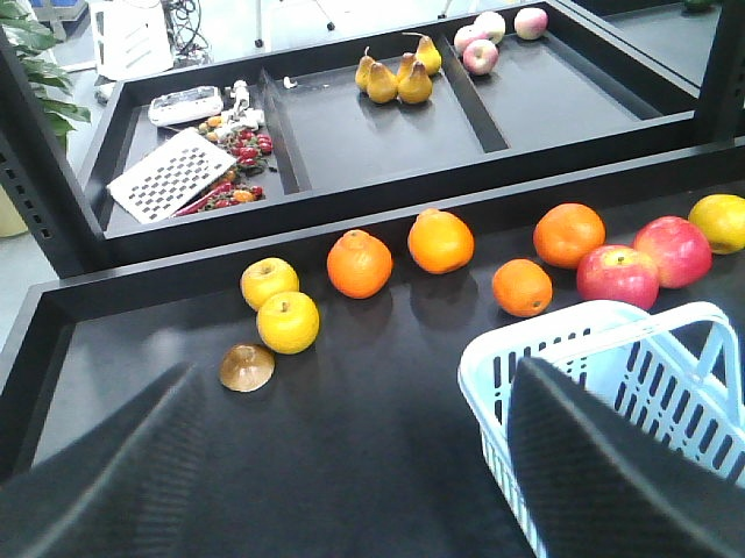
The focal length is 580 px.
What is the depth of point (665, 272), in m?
0.72
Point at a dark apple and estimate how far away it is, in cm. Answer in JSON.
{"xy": [617, 272], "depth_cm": 69.1}
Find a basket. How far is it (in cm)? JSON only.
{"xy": [668, 392], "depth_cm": 53.4}
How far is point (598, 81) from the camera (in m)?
1.26
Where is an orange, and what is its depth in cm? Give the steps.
Location: (570, 231)
Edge pixels: (542, 259), (593, 210)
Apparent span = sqrt((593 - 542)^2 + (259 - 210)^2) = 71 px
Actual span ≈ 9.3 cm
Distance from the camera = focal length * actual span / apparent span = 580 * 9.3 / 71 = 76.0 cm
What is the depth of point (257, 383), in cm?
71.9
